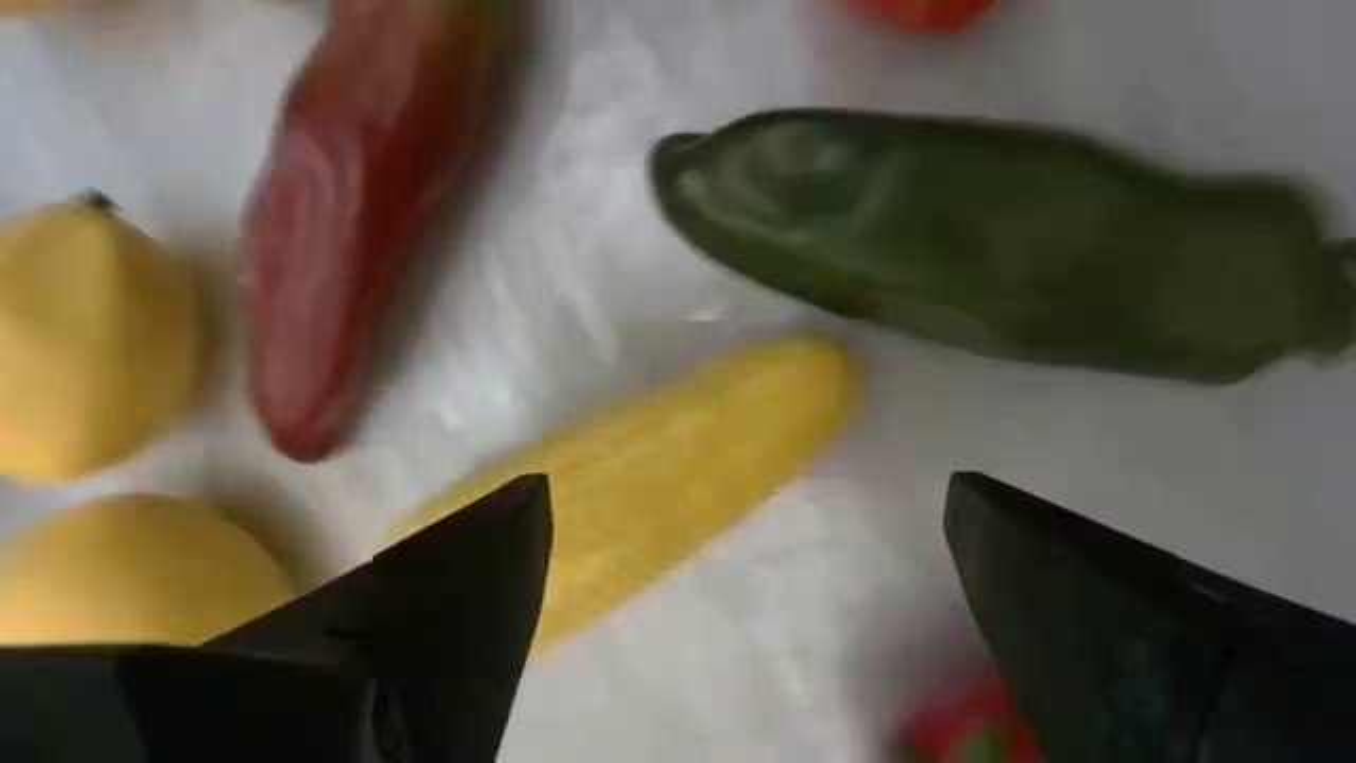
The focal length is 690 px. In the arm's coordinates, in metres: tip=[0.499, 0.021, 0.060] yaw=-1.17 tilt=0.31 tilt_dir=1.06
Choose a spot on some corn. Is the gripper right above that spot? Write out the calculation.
Corn: at (634, 492)
Going straight down, the gripper lands at: (762, 473)
Error right in the image ≈ -0.024 m
Error up in the image ≈ -0.004 m
Image right, in the arm's axes = (cos(yaw), sin(yaw)) = (cos(-1.17), sin(-1.17)) = (0.390, -0.921)
Image up, in the arm's axes = (-sin(yaw), cos(yaw)) = (0.921, 0.390)
Move = error right · image right + error up · image up = -0.024 · (0.390, -0.921) + (-0.004) · (0.921, 0.390) = (-0.013, 0.021) m
New position = tip + move = (0.499, 0.021) + (-0.013, 0.021) = (0.486, 0.042) m
Length of the move = √((-0.013)² + 0.021²) = 0.025 m
Lined up (within 0.02 m)? 0.025 ≥ 0.02, so no
